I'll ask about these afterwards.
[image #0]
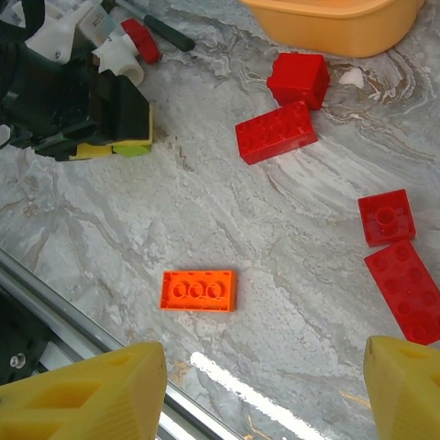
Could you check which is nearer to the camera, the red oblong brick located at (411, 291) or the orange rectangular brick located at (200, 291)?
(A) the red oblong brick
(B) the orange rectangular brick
(A)

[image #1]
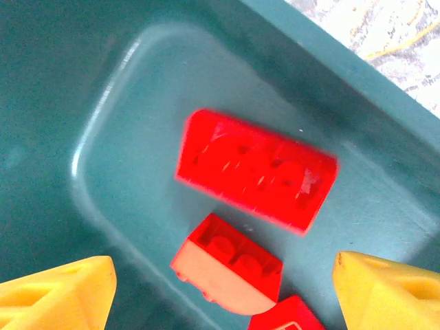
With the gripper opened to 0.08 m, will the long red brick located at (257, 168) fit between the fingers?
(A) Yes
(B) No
(A)

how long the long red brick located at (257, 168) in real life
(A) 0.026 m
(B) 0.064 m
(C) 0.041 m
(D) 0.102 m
(B)

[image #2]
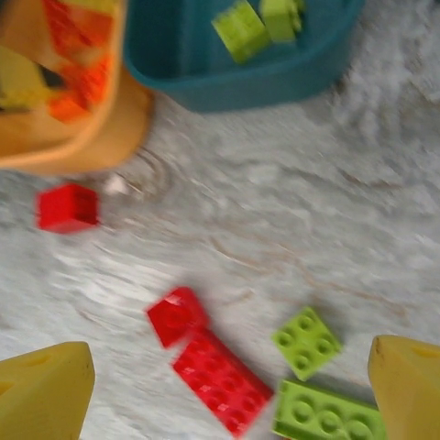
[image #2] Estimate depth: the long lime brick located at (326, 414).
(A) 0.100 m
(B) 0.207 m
(B)

